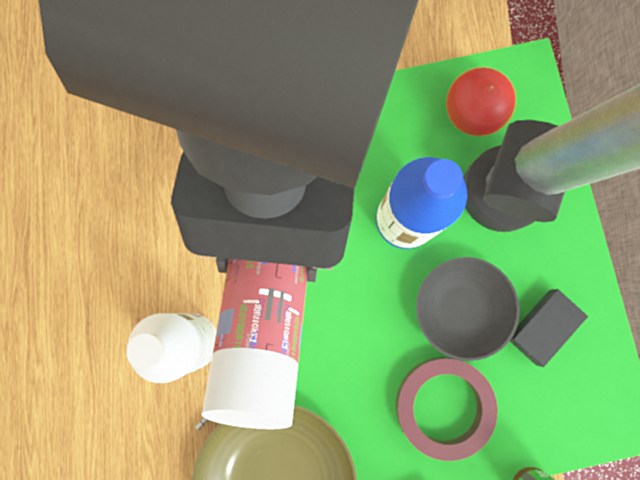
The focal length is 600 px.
The box at (547, 327) less wide than 0.03 m? No
Which one is more distant from the lens: the box at (547, 327) or the bottle at (170, 345)? Tell me briefly. The box is the farther one.
Okay, and how long is the box at (547, 327)? (in m) Roughly is fine. Tell me briefly. That's around 0.08 m.
How wide do my fingers need to spread to hold the bowl at (467, 309)? (in m) Roughly is fine. Tell me briefly. The bowl at (467, 309): about 0.11 m.
Find the depth of the bowl at (467, 309). (in m) Roughly is fine. Tell me briefly. Approximately 0.69 m.
